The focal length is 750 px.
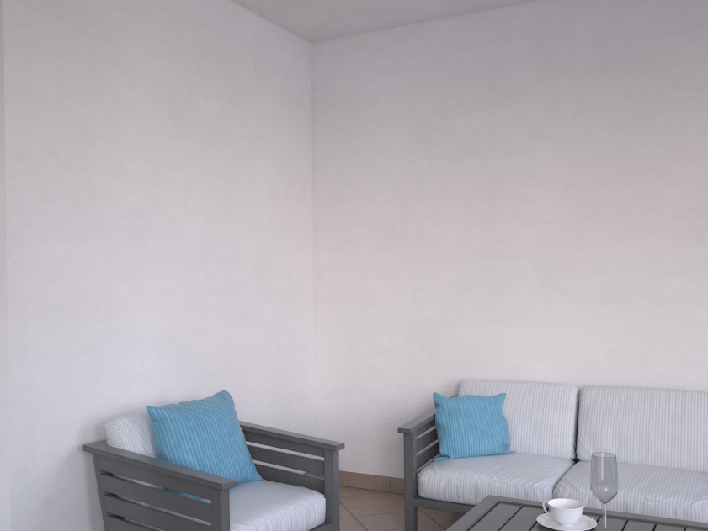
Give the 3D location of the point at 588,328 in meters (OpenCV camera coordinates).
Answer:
(1.29, 0.35, 4.09)

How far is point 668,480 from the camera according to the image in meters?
3.33

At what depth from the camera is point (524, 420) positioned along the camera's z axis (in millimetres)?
3961

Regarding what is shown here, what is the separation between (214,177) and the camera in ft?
13.2

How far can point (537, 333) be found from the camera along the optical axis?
13.8ft

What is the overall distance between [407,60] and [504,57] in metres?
0.61

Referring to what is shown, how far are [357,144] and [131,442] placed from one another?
2435 mm

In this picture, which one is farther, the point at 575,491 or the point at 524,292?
the point at 524,292

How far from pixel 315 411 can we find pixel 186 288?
1.50m

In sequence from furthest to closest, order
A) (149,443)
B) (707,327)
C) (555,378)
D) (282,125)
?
(282,125), (555,378), (707,327), (149,443)

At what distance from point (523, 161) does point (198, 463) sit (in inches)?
96.3

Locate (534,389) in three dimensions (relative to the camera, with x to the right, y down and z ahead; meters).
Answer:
(0.97, 0.67, 4.02)

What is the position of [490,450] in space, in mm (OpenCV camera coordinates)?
(704, 956, 3828)

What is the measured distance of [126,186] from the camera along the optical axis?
11.4 feet

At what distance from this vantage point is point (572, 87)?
13.6 feet

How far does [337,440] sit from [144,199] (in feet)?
6.93

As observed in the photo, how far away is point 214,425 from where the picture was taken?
328 centimetres

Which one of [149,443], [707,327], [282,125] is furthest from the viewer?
[282,125]

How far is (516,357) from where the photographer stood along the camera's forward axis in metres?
4.28

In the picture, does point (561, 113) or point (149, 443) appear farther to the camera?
point (561, 113)

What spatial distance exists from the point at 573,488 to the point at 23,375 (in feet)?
7.88

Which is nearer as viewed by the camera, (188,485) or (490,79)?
(188,485)

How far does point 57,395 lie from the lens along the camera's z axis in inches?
122
